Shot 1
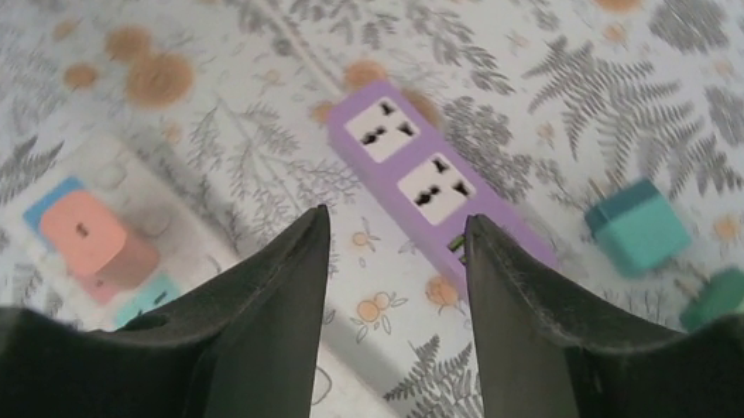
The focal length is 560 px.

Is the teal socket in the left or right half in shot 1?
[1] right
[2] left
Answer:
[1]
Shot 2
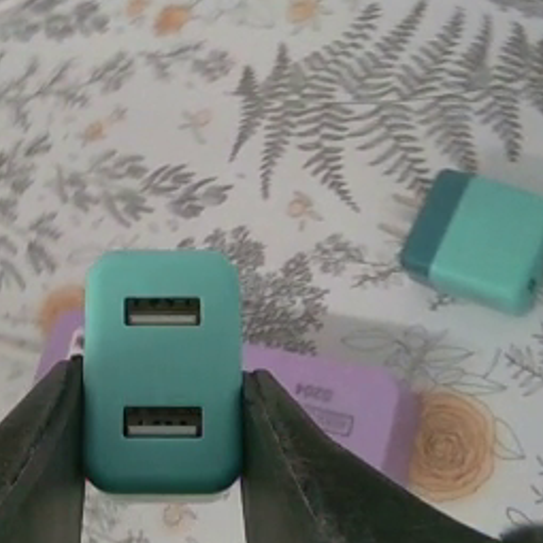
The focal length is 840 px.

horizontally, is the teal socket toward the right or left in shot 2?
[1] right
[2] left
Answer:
[2]
